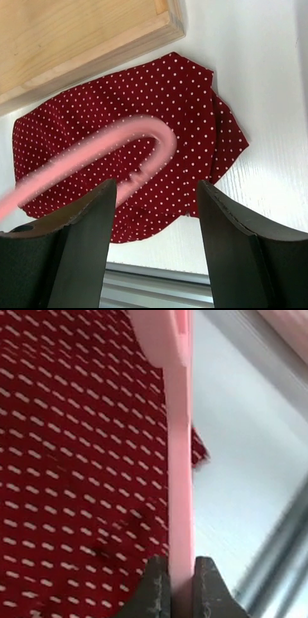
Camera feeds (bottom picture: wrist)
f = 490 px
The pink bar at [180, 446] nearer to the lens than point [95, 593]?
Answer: yes
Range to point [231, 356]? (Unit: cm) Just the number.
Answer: 49.5
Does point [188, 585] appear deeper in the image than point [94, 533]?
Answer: no
